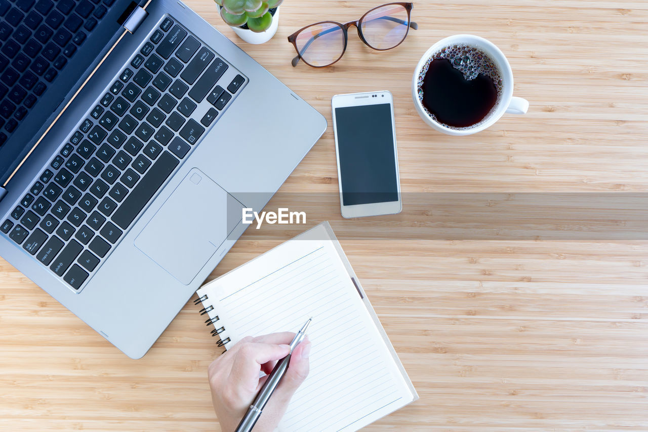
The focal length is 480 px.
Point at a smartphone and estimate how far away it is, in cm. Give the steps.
Location: (366, 154)
Opposite edges: (361, 93), (371, 215)
Apparent size = sqrt((371 - 361)**2 + (215 - 93)**2) = 122 px
Actual size ~ 13.6 cm
Depth = focal length * actual size / apparent size = 480 * 13.6 / 122 = 53.5 cm
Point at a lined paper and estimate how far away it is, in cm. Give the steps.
Location: (333, 333)
Opposite edges: (257, 259), (379, 417)
Apparent size = sqrt((379 - 257)**2 + (417 - 259)**2) = 200 px
Actual size ~ 21.8 cm
Depth = focal length * actual size / apparent size = 480 * 21.8 / 200 = 52.3 cm
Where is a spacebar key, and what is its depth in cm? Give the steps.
Location: (145, 190)
Opposite edges: (117, 224), (172, 155)
Apparent size = sqrt((172 - 117)**2 + (224 - 155)**2) = 88 px
Actual size ~ 9.4 cm
Depth = focal length * actual size / apparent size = 480 * 9.4 / 88 = 51.3 cm
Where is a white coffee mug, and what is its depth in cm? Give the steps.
Location: (506, 85)
Opposite edges: (418, 64), (528, 106)
Apparent size = sqrt((528 - 418)**2 + (106 - 64)**2) = 118 px
Actual size ~ 11.7 cm
Depth = focal length * actual size / apparent size = 480 * 11.7 / 118 = 47.6 cm
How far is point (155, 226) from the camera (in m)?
0.513
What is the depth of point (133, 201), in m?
0.511
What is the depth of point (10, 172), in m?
0.487
